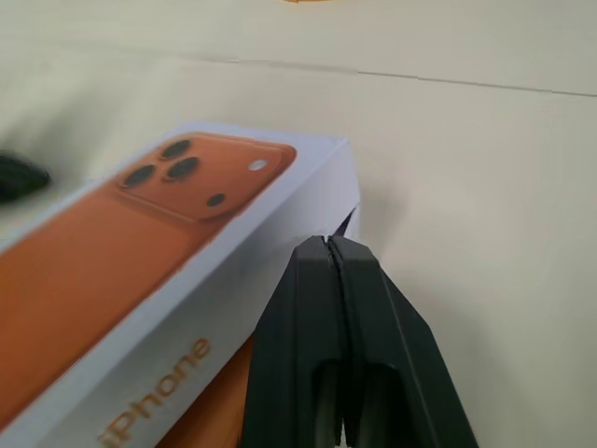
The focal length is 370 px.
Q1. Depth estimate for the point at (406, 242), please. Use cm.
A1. 14.4

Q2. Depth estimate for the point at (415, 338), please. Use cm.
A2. 6.2

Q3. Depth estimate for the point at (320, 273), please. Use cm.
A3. 7.2

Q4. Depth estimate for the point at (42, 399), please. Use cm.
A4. 7.0

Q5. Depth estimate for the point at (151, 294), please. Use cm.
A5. 8.3

